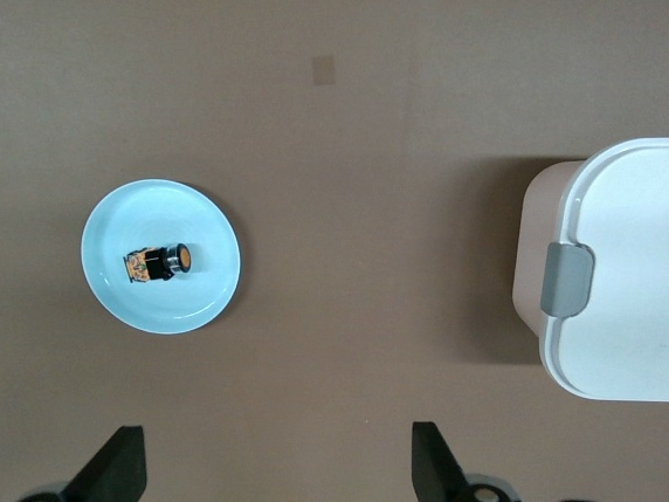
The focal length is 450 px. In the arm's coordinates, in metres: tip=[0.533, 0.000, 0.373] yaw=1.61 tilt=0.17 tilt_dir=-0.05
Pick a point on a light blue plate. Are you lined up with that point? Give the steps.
Light blue plate: pixel (149, 213)
Where the gripper would land: (305, 232)
Error right in the picture ≈ -0.183 m
Error up in the picture ≈ 0.025 m
Picture right, in the arm's axes = (cos(yaw), sin(yaw)) = (cos(1.61), sin(1.61)) = (-0.039, 0.999)
Picture up, in the arm's axes = (-sin(yaw), cos(yaw)) = (-0.999, -0.039)
Move = error right × picture right + error up × picture up = -0.183 × (-0.039, 0.999) + 0.025 × (-0.999, -0.039) = (-0.018, -0.184) m
Target = tip + move = (0.533, 0.000) + (-0.018, -0.184) = (0.515, -0.184) m
Distance to move = √((-0.018)² + (-0.184)²) = 0.185 m
Lined up (within 0.02 m)? 0.185 ≥ 0.02, so no
